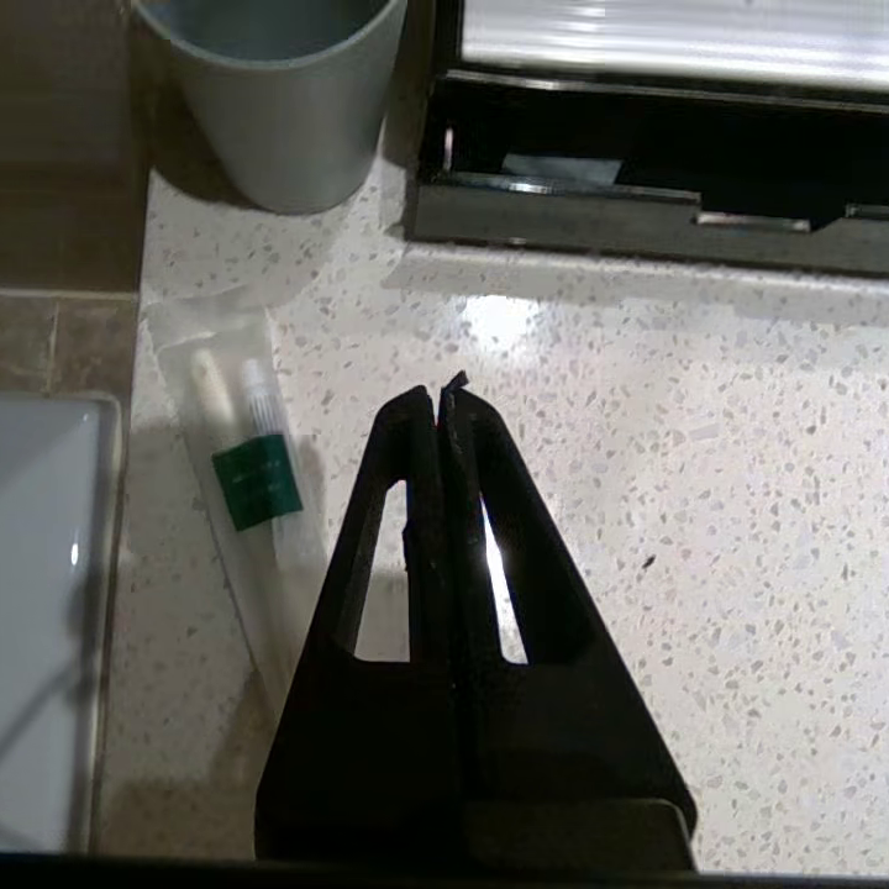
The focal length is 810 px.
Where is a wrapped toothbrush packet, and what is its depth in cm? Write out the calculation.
Pixel: (251, 482)
Edge pixels: (207, 515), (306, 488)
Size in pixels = sqrt((306 - 207)^2 + (515 - 488)^2) = 103 px
Real size ≈ 3.6 cm
Depth = focal length * real size / size in pixels = 810 * 3.6 / 103 = 28.3 cm
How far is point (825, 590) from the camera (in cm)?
28.6
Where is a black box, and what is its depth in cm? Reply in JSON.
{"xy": [751, 209], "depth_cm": 26.3}
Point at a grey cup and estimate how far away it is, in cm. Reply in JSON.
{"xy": [271, 100], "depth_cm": 20.5}
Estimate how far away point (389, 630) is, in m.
0.281
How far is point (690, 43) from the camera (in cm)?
23.8
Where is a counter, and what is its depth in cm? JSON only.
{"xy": [689, 517], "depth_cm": 28.9}
